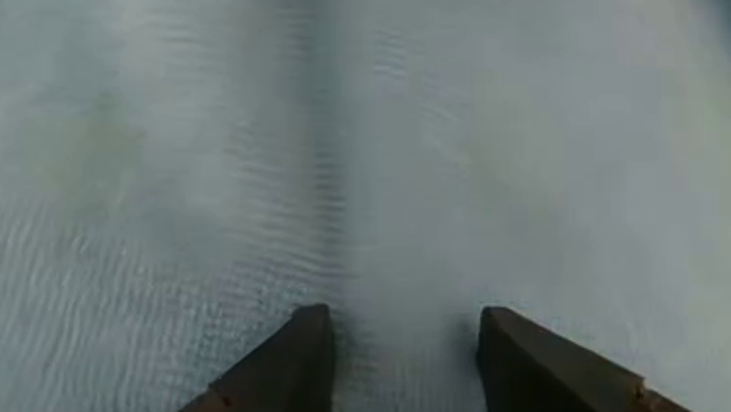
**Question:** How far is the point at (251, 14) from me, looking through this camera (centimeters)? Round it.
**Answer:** approx. 11 centimeters

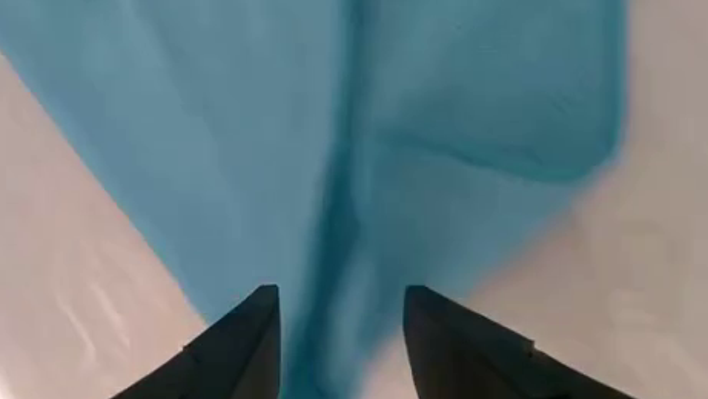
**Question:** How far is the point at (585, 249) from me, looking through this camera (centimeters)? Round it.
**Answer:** approx. 16 centimeters

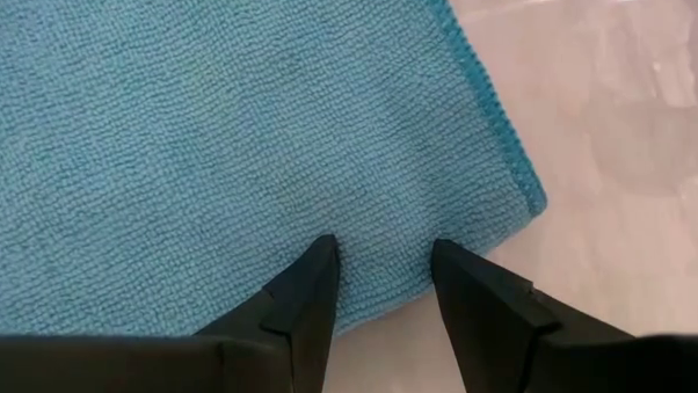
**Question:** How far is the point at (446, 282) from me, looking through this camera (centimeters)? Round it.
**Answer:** approx. 10 centimeters

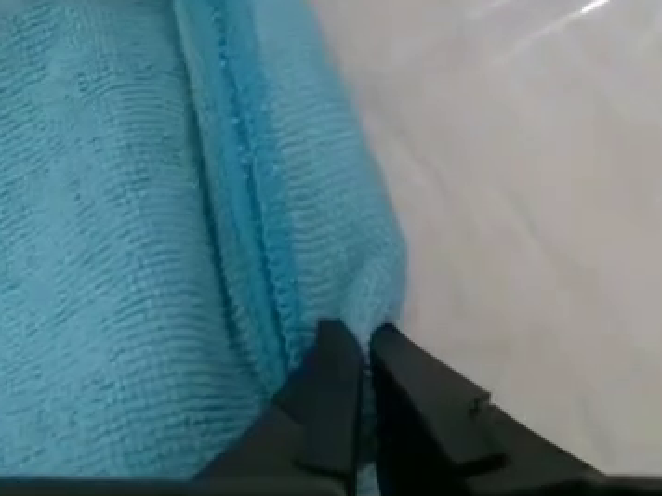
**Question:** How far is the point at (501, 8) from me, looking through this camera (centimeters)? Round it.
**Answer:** approx. 14 centimeters

